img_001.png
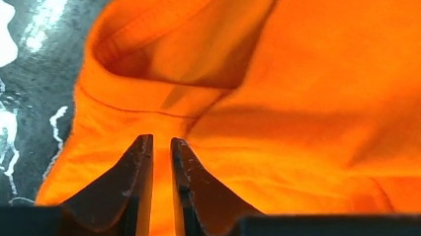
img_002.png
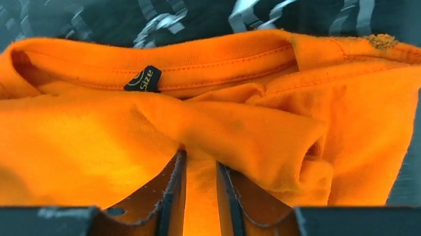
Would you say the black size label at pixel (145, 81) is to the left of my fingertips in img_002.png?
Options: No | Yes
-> Yes
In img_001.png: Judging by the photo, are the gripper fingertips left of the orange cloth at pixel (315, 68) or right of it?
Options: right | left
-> left
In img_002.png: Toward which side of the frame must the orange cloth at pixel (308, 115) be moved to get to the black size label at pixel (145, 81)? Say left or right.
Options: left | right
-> left
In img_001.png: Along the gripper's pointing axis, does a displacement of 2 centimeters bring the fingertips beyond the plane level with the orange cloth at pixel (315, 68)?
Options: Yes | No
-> Yes
